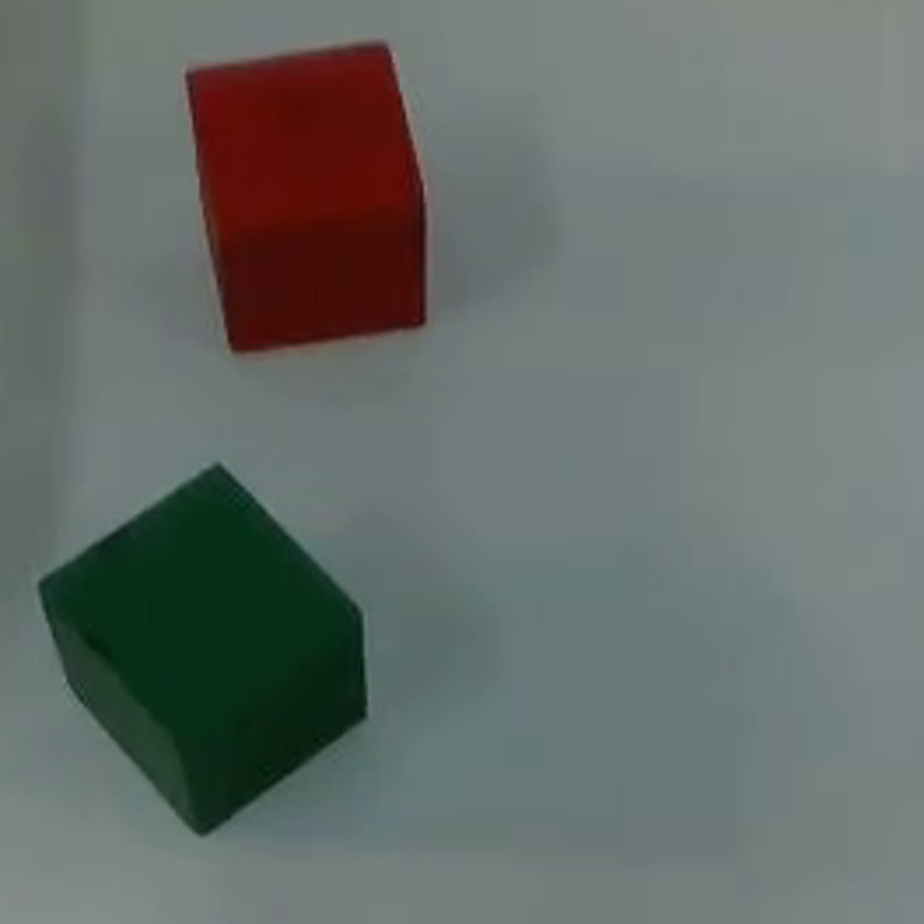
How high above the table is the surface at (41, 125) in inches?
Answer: about 0.0 inches
